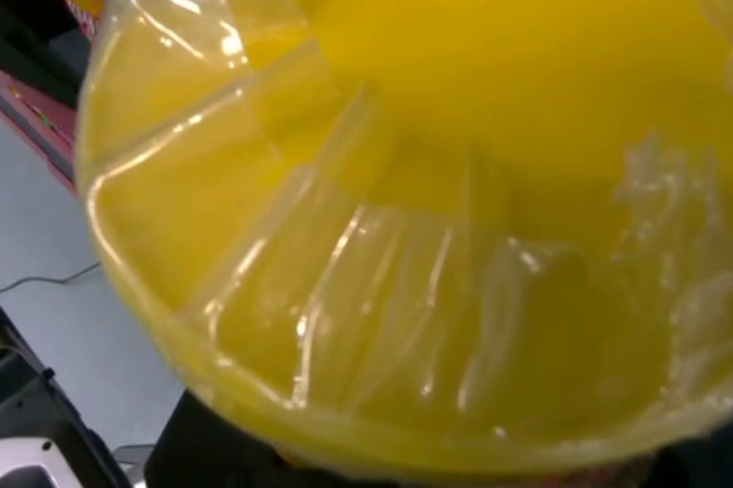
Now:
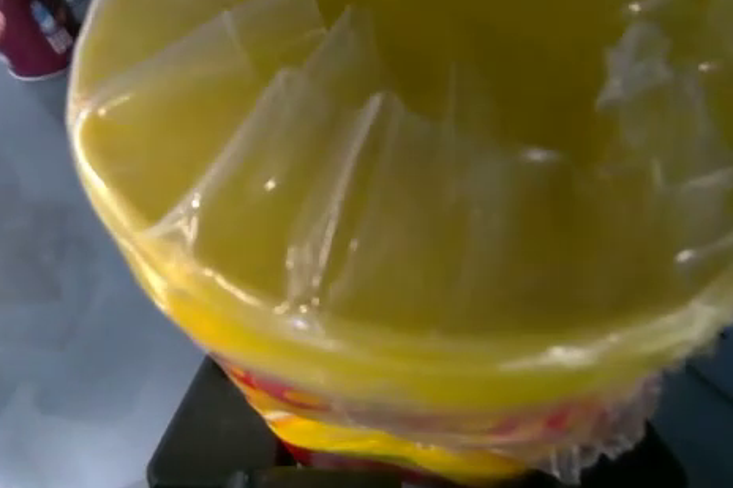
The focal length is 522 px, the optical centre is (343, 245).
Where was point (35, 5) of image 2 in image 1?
out of view
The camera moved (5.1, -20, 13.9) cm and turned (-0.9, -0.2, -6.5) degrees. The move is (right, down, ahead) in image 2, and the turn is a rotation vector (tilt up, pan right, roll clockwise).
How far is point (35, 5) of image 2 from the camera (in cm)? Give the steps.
In image 1: out of view, so can't triangulate
Depth by eye ≈ 34.4 cm
